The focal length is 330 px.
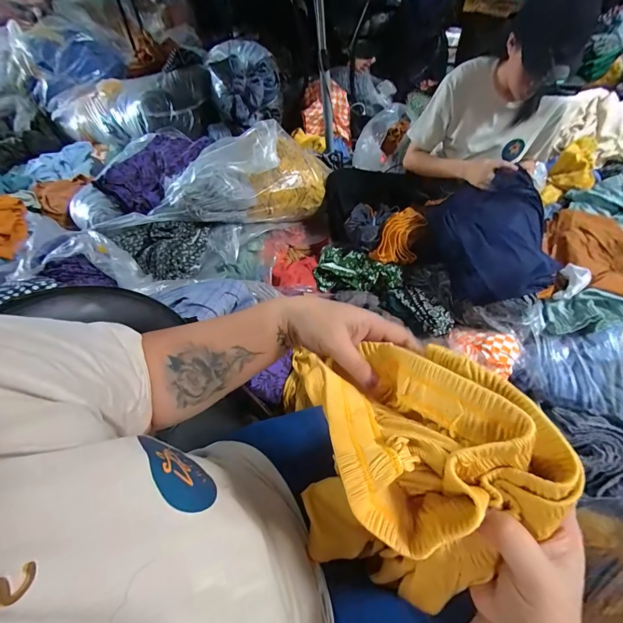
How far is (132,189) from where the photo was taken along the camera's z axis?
3.864 feet

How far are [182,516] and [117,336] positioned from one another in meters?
0.174

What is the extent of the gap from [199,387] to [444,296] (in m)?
0.921

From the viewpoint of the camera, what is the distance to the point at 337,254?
118.6 cm

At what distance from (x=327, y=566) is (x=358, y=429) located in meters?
0.239

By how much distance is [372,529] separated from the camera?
21.4 cm

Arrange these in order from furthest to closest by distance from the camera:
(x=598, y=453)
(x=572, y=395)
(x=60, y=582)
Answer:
1. (x=572, y=395)
2. (x=598, y=453)
3. (x=60, y=582)

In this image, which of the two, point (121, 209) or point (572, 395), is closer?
point (572, 395)

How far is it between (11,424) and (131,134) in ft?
6.132

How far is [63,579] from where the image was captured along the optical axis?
0.144 m

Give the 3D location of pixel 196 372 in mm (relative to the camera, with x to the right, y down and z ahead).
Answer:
(-113, 60, 322)

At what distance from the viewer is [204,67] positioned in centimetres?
160.1

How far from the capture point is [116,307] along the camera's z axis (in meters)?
0.376

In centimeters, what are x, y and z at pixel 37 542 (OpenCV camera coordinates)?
(-11.8, 9.9, 14.1)

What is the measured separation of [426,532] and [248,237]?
1100mm

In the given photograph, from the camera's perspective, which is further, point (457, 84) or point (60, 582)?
point (457, 84)

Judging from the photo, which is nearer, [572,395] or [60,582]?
[60,582]

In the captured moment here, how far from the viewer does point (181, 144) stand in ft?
4.453

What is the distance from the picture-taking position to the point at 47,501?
5.84 inches

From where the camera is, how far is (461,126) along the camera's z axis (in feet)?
3.474

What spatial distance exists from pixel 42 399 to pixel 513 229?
1.037m

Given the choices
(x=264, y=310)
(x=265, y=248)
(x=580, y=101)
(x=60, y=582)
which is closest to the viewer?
(x=60, y=582)

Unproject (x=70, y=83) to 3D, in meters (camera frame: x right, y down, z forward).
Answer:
(-1.534, -1.451, 2.076)
